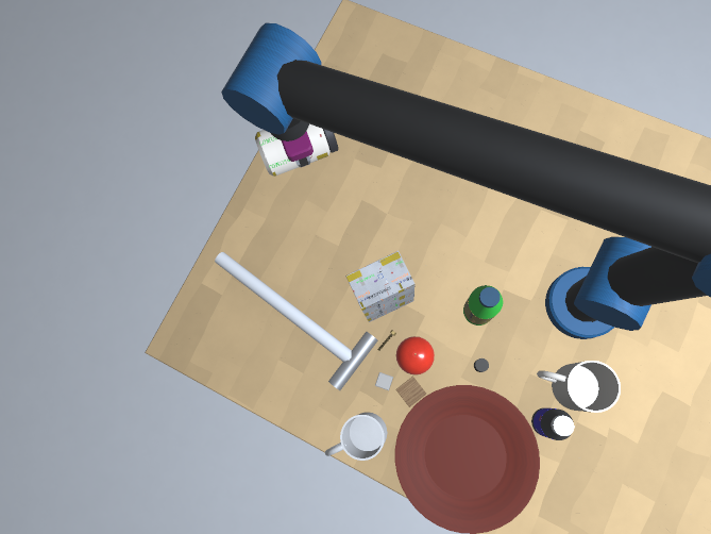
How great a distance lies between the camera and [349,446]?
0.868m

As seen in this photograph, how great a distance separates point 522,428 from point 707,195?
513 mm

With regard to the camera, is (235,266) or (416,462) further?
(235,266)

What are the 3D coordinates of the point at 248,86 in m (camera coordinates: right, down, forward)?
(-0.130, -0.218, 0.663)

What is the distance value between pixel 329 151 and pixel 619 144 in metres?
0.534

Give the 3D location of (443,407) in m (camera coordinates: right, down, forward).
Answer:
(0.150, 0.240, 0.915)

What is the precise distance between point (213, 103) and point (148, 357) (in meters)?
0.913

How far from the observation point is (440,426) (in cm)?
91.5

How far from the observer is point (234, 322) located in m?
0.995

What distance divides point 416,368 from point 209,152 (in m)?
1.307

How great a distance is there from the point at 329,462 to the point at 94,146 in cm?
137.8

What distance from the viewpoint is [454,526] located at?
2.829 ft

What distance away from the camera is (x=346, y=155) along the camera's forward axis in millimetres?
1049

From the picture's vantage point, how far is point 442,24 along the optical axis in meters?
1.925

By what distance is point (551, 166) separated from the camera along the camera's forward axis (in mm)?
545

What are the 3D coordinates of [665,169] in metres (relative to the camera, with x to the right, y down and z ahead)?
(0.557, -0.174, 0.983)

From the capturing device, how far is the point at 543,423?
83.2 cm

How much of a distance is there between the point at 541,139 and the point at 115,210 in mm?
1679

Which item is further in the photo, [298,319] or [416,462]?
[298,319]

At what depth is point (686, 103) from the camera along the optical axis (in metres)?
1.775
